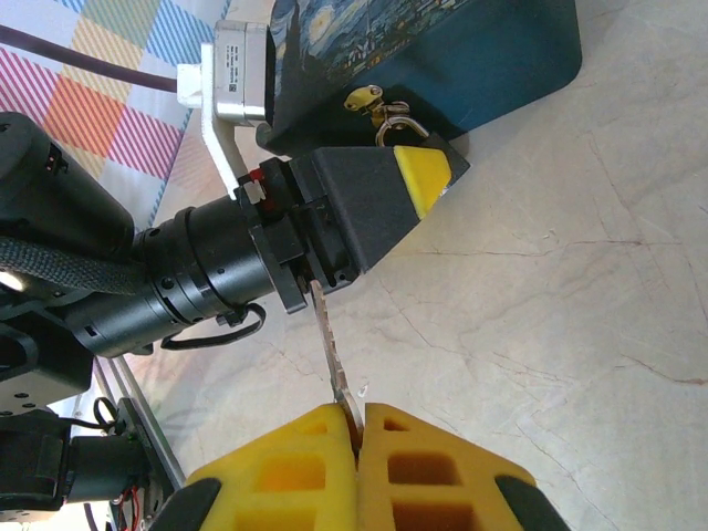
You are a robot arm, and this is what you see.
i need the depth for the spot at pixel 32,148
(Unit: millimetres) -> 149 millimetres
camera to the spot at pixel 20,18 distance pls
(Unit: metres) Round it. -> 0.57 metres
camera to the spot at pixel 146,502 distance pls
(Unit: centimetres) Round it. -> 42 centimetres
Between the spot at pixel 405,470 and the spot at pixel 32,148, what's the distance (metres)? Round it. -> 0.16 metres
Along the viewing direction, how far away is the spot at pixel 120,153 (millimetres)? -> 672 millimetres
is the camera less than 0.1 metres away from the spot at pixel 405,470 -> Yes
